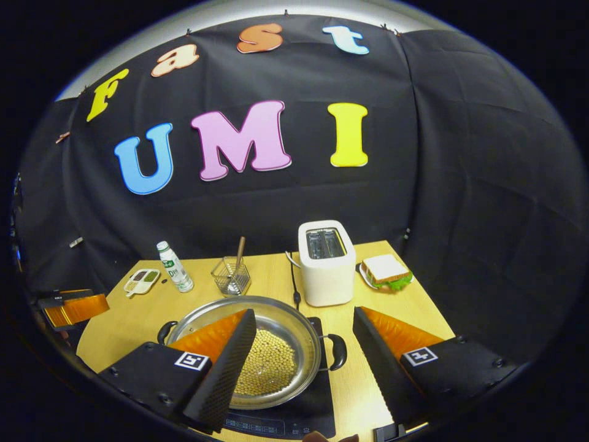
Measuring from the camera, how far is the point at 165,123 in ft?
2.054

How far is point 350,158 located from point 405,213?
0.446 m

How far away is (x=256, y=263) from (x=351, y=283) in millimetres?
398

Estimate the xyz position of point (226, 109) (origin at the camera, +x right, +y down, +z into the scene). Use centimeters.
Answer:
(-28.0, -51.4, 64.8)

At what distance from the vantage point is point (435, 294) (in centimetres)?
75.9

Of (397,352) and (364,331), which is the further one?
(364,331)

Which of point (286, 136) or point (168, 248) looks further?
point (286, 136)

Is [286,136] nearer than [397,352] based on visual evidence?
No

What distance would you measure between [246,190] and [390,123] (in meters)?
0.729

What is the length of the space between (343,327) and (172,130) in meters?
1.008

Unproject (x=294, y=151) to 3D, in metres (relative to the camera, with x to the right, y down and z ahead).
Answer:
(0.000, -0.312, 0.742)

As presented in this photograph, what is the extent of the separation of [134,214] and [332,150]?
970 mm

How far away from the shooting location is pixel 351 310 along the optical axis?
1.436 ft

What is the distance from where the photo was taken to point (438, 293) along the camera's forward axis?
0.741 meters

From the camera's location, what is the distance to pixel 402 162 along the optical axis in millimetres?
790

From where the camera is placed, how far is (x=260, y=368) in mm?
267

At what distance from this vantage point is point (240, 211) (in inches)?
32.26

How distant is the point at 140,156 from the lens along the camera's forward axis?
0.655 m

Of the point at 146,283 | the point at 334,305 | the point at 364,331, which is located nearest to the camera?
the point at 364,331

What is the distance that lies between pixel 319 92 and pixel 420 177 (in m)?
0.649

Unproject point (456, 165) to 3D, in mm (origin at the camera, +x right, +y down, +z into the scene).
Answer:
(687, -277, 598)

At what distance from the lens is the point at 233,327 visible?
10.7cm

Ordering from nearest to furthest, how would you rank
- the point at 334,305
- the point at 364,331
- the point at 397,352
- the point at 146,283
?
the point at 397,352, the point at 364,331, the point at 334,305, the point at 146,283
